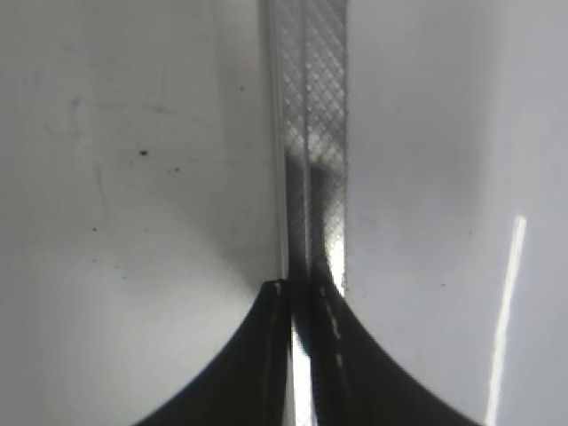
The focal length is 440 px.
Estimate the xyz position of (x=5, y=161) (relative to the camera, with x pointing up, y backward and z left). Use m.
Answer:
(0.009, -0.106, 0.067)

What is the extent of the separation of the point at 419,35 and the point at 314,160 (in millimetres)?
37

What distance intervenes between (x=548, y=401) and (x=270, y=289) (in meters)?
0.114

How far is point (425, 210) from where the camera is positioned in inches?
4.51

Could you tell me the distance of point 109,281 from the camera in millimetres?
116

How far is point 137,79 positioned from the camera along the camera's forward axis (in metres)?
0.101

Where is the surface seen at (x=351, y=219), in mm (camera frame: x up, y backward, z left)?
(-5, -113, -17)

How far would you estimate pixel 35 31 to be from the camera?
0.096 meters

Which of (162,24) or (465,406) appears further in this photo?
(465,406)

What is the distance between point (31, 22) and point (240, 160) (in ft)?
0.177

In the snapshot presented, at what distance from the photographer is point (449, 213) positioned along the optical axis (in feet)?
0.384

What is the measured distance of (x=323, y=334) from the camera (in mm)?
89

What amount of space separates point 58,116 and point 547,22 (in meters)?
0.121

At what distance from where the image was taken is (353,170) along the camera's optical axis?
108mm

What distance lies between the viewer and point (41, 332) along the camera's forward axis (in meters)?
0.118

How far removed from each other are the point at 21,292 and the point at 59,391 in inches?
1.26

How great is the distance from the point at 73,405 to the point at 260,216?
79 mm

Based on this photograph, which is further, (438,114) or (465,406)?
(465,406)

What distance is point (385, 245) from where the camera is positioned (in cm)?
11.7

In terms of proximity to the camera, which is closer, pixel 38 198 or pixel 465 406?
pixel 38 198

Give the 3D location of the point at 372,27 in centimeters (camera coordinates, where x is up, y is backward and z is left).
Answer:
(3.8, -9.7, -1.9)
